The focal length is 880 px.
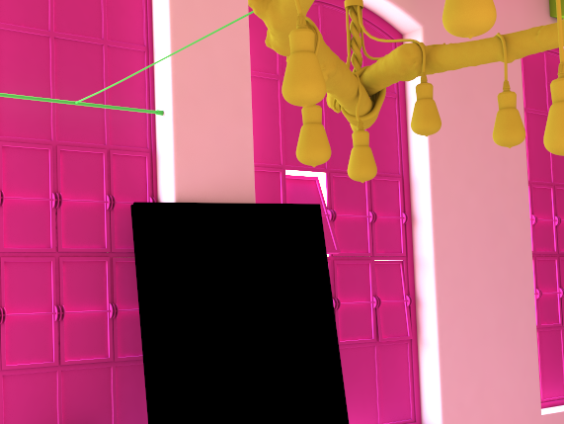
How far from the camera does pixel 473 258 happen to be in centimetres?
630

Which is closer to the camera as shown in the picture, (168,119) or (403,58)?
(403,58)

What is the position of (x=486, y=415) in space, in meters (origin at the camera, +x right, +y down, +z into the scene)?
(1.46, 1.45, 6.22)

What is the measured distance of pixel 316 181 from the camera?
5.87 metres

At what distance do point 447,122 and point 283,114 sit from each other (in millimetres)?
1325

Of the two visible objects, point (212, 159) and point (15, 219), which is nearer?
point (15, 219)

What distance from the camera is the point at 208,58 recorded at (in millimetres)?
5087

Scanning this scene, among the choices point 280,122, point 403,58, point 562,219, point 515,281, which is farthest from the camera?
point 562,219

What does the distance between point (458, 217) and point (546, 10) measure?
2.08 meters

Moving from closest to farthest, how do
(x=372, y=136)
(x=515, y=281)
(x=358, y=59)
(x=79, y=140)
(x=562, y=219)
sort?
(x=358, y=59) → (x=79, y=140) → (x=372, y=136) → (x=515, y=281) → (x=562, y=219)

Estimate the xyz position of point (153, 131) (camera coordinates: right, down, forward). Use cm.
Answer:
(-74, -46, 504)

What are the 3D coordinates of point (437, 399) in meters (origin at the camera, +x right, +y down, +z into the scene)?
(1.07, 1.29, 5.99)

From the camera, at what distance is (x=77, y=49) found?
483 cm

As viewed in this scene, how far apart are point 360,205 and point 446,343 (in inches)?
44.8

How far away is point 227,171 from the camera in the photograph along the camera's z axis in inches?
200

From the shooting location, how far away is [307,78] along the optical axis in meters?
1.97

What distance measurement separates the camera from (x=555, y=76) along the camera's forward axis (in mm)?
7502

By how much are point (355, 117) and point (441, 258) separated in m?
3.09

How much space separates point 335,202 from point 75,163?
1850 millimetres

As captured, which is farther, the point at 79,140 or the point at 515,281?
the point at 515,281

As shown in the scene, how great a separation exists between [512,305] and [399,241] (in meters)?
1.07

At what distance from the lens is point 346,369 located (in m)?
5.76

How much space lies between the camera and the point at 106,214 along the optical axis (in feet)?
15.8
